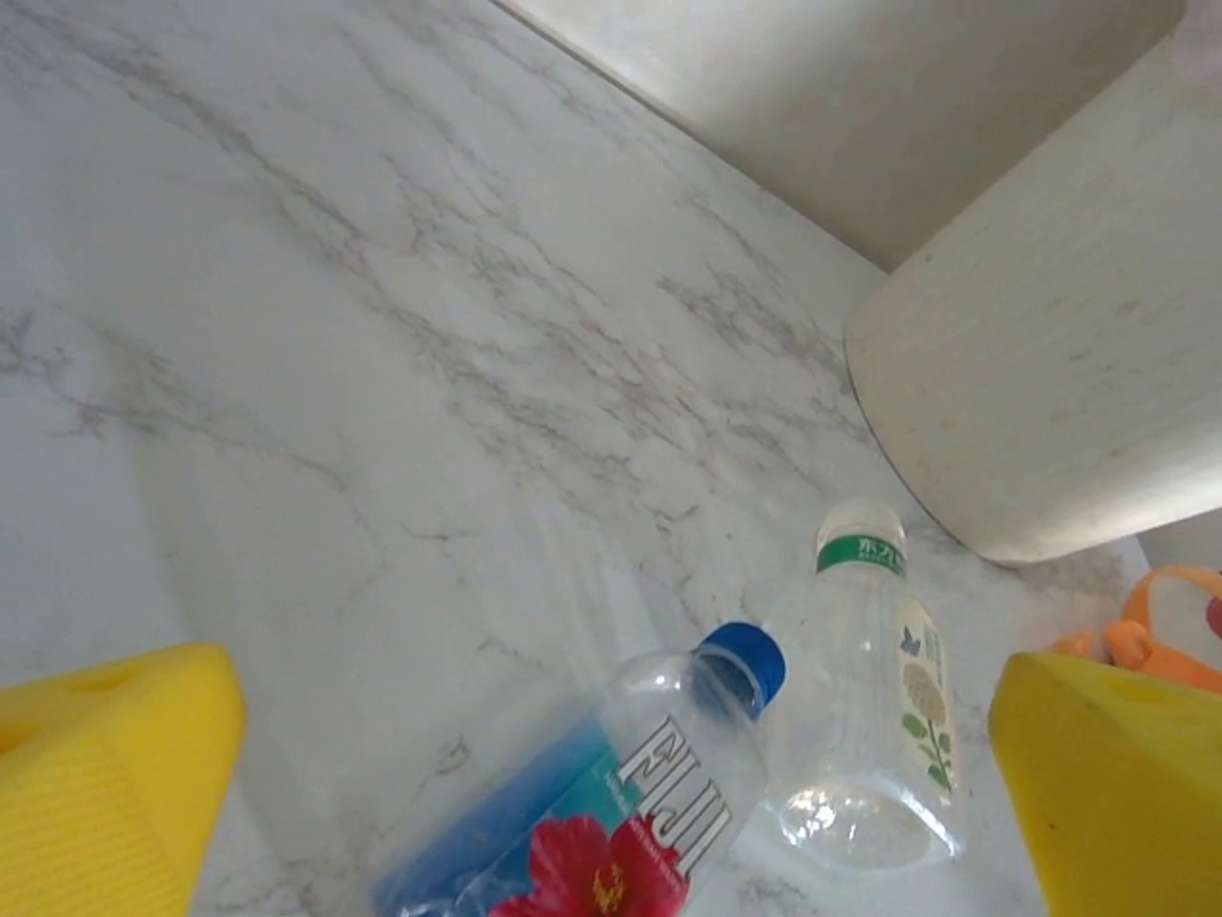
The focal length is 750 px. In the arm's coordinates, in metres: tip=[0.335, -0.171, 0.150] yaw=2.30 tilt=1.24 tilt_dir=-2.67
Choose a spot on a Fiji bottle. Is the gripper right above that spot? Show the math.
Fiji bottle: pixel (600, 812)
Spot straight below the gripper: (290, 835)
Gap right in the image ≈ 0.058 m
Gap up in the image ≈ 0.005 m
Image right, in the arm's axes = (cos(yaw), sin(yaw)) = (cos(2.30), sin(2.30)) = (-0.666, 0.746)
Image up, in the arm's axes = (-sin(yaw), cos(yaw)) = (-0.746, -0.666)
Move = gap right × image right + gap up × image up = 0.058 × (-0.666, 0.746) + 0.005 × (-0.746, -0.666) = (-0.042, 0.040) m
Goal = tip + move = (0.335, -0.171) + (-0.042, 0.040) = (0.293, -0.131) m
Length of the move = √((-0.042)² + 0.040²) = 0.058 m
Lined up (within 0.02 m)? 0.058 ≥ 0.02, so no
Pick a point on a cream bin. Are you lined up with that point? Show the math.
Cream bin: pixel (1053, 365)
Spot straight below the gripper: (290, 835)
Gap right in the image ≈ 0.295 m
Gap up in the image ≈ 0.237 m
Image right, in the arm's axes = (cos(yaw), sin(yaw)) = (cos(2.30), sin(2.30)) = (-0.666, 0.746)
Image up, in the arm's axes = (-sin(yaw), cos(yaw)) = (-0.746, -0.666)
Move = gap right × image right + gap up × image up = 0.295 × (-0.666, 0.746) + 0.237 × (-0.746, -0.666) = (-0.373, 0.062) m
Goal = tip + move = (0.335, -0.171) + (-0.373, 0.062) = (-0.038, -0.109) m
Length of the move = √((-0.373)² + 0.062²) = 0.378 m
Lined up (within 0.02 m)? 0.378 ≥ 0.02, so no
